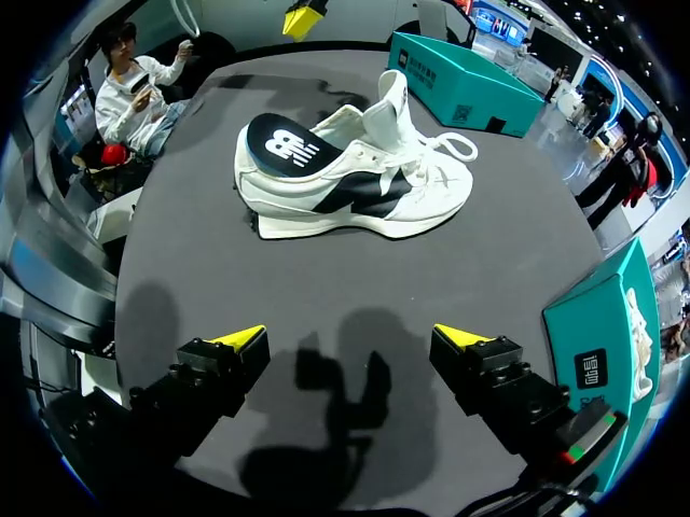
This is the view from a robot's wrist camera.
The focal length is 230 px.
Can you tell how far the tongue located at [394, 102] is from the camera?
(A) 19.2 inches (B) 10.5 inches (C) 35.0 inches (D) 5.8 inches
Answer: (D) 5.8 inches
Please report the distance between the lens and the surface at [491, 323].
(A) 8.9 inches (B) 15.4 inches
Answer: (A) 8.9 inches
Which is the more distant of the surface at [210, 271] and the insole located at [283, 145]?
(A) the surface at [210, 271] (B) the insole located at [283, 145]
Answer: (A) the surface at [210, 271]
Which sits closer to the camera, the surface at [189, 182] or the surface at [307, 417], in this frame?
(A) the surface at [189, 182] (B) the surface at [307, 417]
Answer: (B) the surface at [307, 417]
